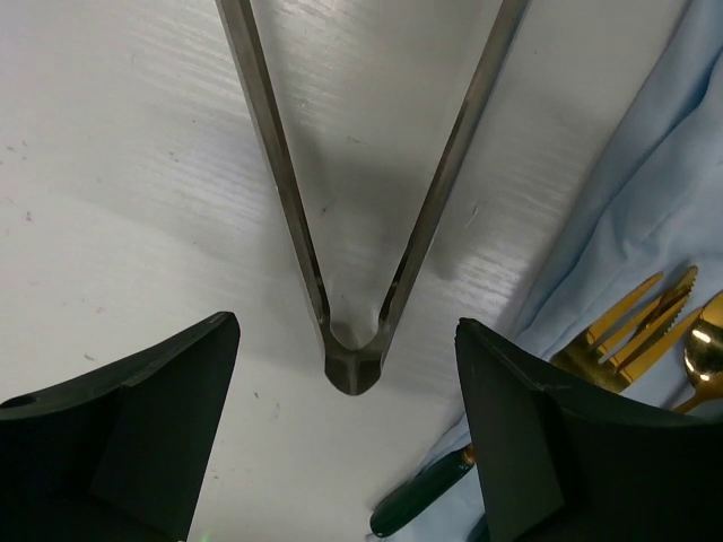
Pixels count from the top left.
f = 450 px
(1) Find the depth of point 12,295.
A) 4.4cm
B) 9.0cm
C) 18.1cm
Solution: C
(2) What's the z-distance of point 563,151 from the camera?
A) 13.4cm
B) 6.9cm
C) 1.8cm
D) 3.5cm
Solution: A
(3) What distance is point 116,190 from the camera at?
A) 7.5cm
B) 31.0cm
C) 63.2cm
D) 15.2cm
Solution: D
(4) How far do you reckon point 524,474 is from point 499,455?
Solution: 1.6cm
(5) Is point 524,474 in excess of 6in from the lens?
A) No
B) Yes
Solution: A
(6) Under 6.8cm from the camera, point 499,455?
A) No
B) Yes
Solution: A
